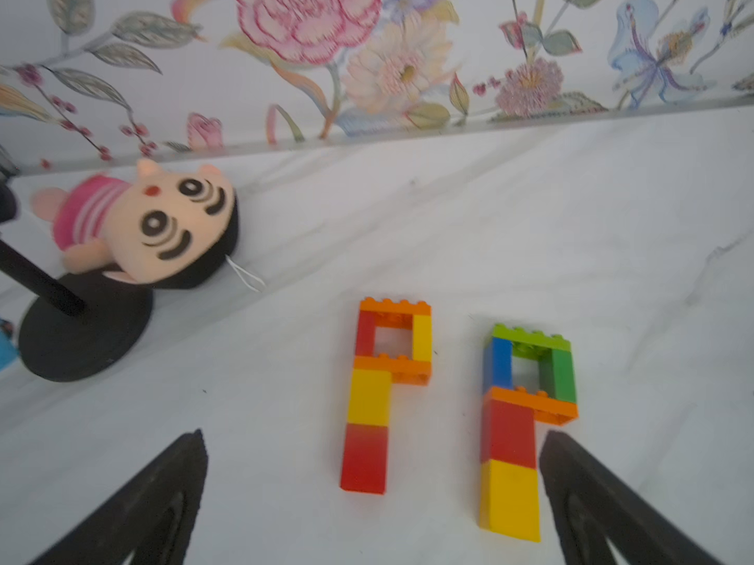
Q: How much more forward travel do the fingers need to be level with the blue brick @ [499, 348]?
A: 6.5in
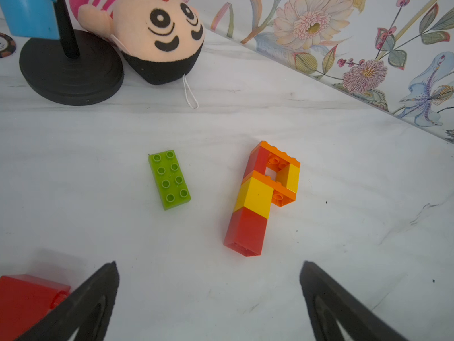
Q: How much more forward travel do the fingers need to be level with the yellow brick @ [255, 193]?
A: 4.9in
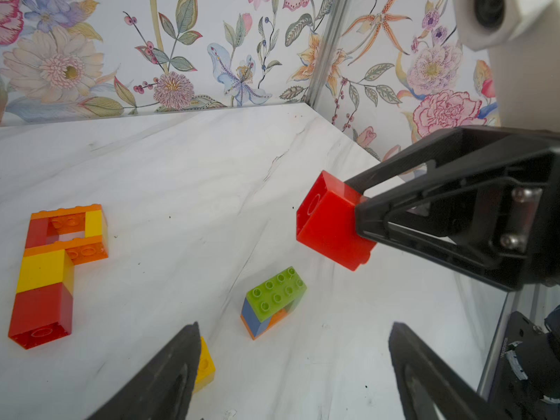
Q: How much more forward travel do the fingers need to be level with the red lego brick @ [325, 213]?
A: 1.5in
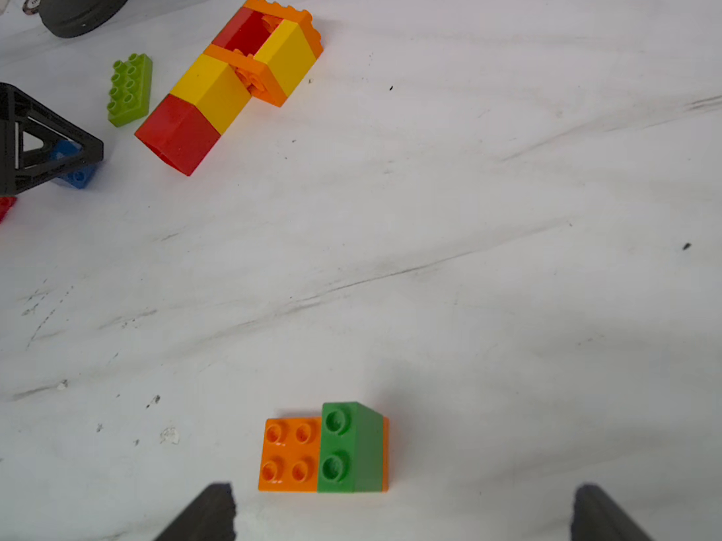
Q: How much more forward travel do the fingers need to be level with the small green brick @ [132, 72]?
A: 13.5in
